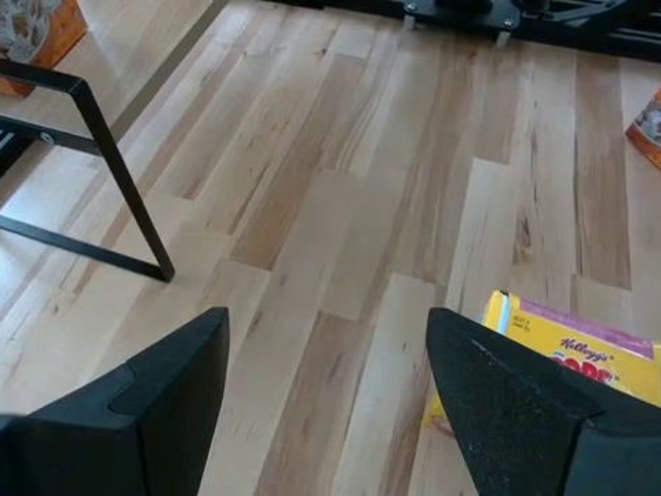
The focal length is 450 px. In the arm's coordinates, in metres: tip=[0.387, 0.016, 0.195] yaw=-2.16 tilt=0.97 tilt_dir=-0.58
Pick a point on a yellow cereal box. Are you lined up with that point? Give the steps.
Yellow cereal box: pixel (618, 358)
Spot straight below the gripper: (320, 473)
Error right in the image ~ 0.121 m
Error up in the image ~ 0.022 m
Image right, in the arm's axes = (cos(yaw), sin(yaw)) = (cos(-2.16), sin(-2.16)) = (-0.556, -0.831)
Image up, in the arm's axes = (-sin(yaw), cos(yaw)) = (0.831, -0.556)
Move = error right * image right + error up * image up = 0.121 * (-0.556, -0.831) + 0.022 * (0.831, -0.556) = (-0.049, -0.113) m
Goal = tip + move = (0.387, 0.016) + (-0.049, -0.113) = (0.338, -0.097) m
Distance to move = sqrt((-0.049)**2 + (-0.113)**2) = 0.123 m
Lined up (within 0.02 m)? 0.123 >= 0.02, so no
